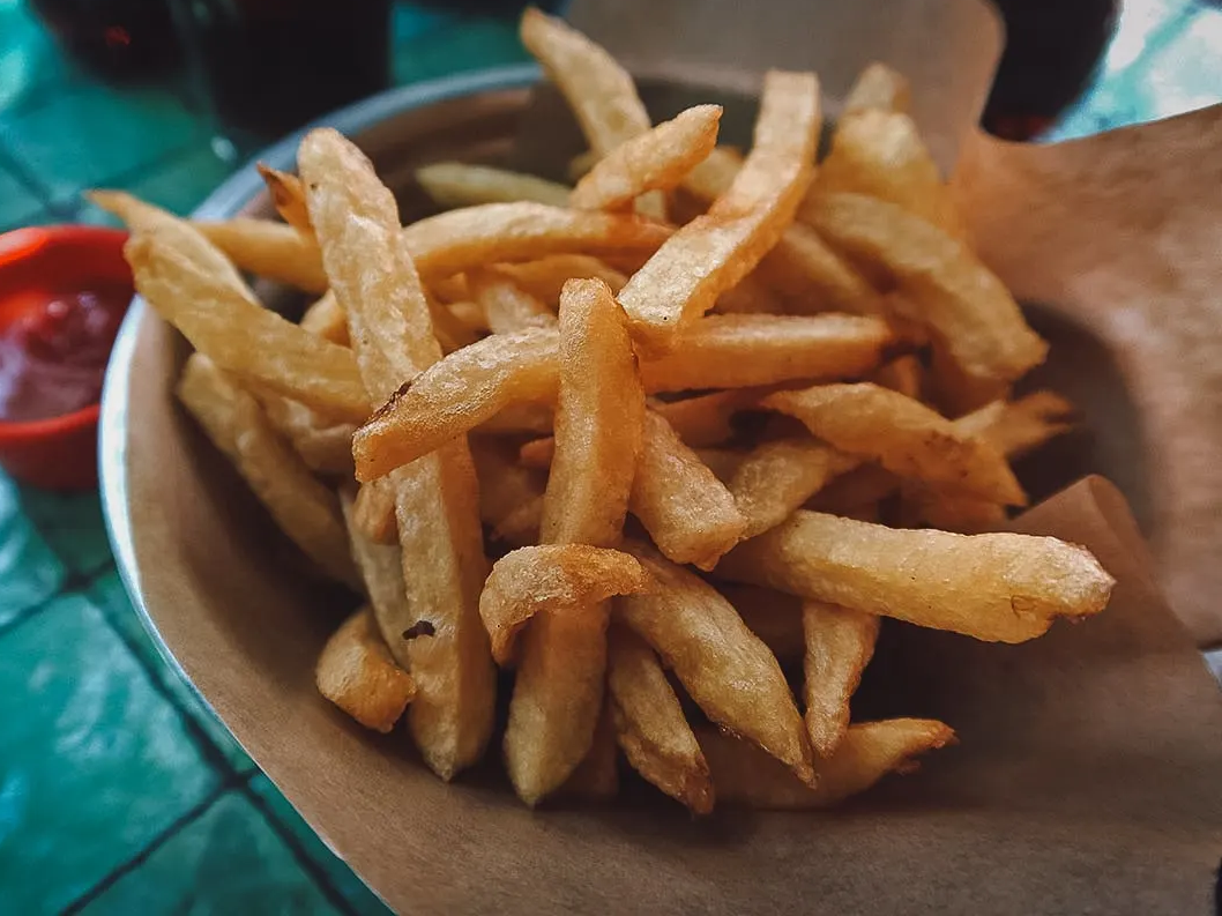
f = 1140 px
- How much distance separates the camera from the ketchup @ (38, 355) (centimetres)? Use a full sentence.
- The ketchup @ (38, 355) is at a depth of 24.6 centimetres.
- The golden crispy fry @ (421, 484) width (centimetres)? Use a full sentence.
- From the image, the width of the golden crispy fry @ (421, 484) is estimated at 1.1 centimetres.
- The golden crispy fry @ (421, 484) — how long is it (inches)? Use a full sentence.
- The longest measurement of the golden crispy fry @ (421, 484) is around 3.7 inches.
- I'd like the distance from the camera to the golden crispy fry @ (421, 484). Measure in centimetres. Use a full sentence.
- The estimated depth of the golden crispy fry @ (421, 484) from the camera is 16.5 centimetres.
